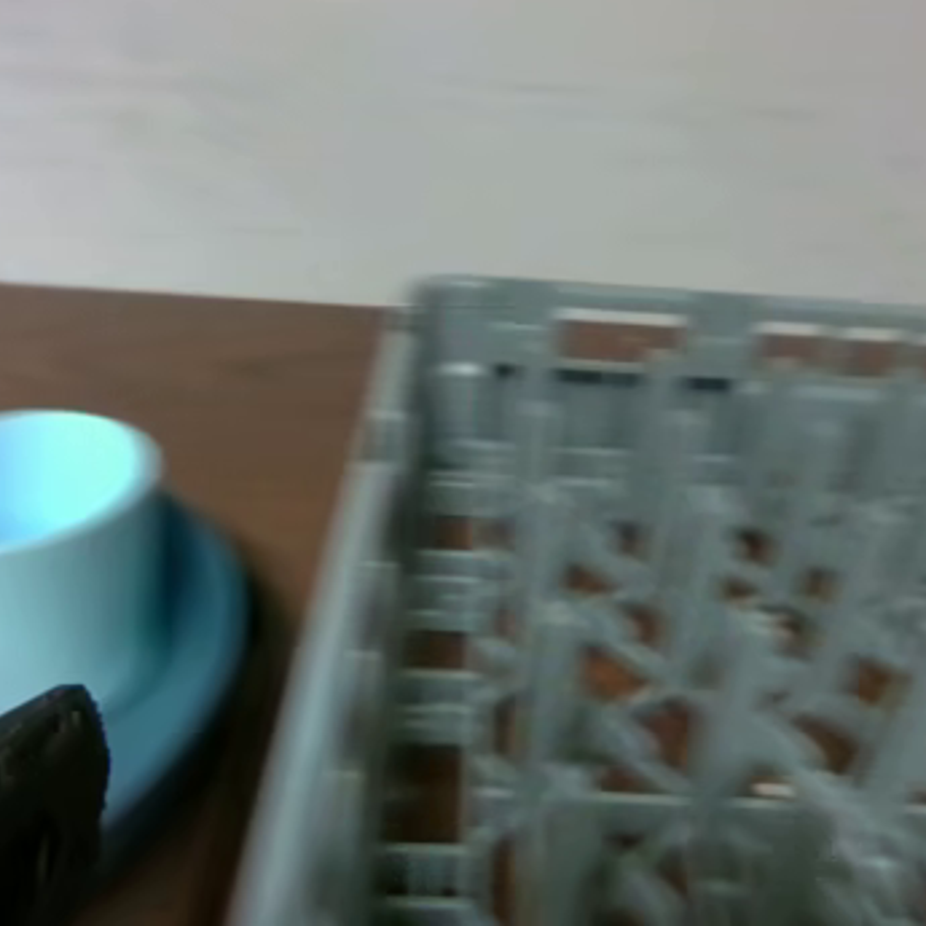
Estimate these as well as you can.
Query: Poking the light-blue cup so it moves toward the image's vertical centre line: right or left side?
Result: Left.
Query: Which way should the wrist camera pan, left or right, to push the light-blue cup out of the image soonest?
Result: Right.
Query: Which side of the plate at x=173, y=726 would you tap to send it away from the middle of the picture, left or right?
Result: Right.
